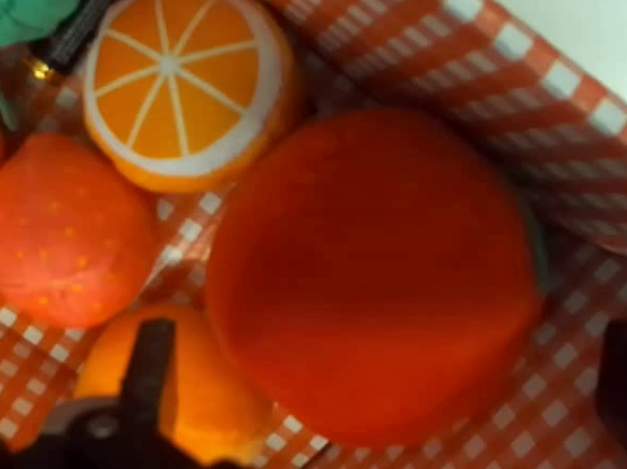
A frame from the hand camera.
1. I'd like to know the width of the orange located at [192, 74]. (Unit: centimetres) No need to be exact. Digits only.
5
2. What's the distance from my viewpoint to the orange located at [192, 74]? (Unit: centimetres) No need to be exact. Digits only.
19
